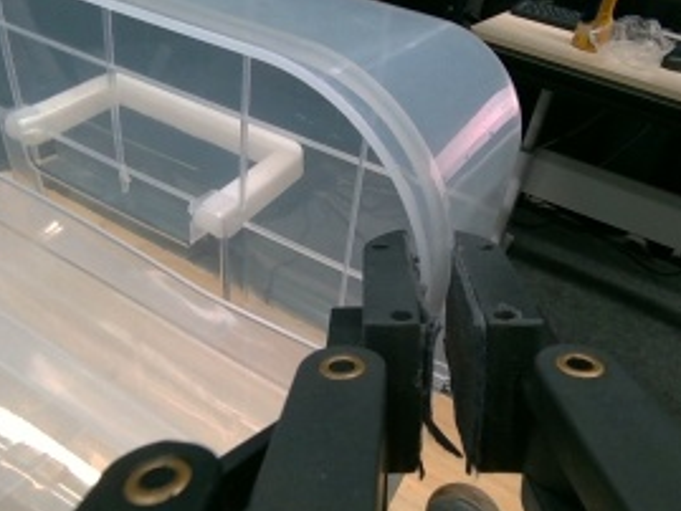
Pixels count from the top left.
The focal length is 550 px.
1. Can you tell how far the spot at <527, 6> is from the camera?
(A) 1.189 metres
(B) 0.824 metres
A
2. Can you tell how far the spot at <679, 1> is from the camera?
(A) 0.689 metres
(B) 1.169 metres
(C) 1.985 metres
B
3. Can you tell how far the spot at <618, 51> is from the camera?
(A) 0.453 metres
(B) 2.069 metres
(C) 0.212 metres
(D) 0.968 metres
D
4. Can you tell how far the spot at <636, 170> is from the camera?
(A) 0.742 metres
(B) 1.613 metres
B
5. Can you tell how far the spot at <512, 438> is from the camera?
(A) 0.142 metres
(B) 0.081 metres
B
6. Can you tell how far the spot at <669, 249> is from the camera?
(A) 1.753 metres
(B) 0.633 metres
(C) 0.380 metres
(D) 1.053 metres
A
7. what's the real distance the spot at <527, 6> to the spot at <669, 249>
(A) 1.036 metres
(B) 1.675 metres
A
